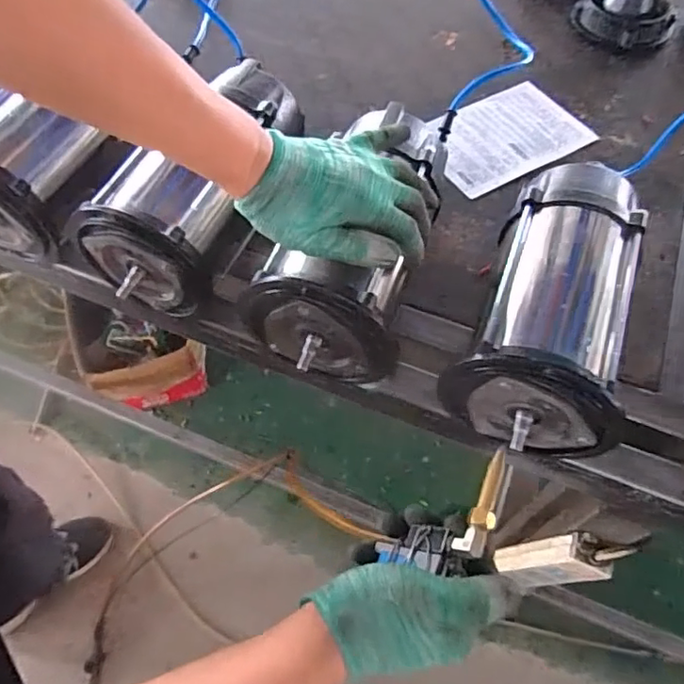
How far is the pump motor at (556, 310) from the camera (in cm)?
50.2
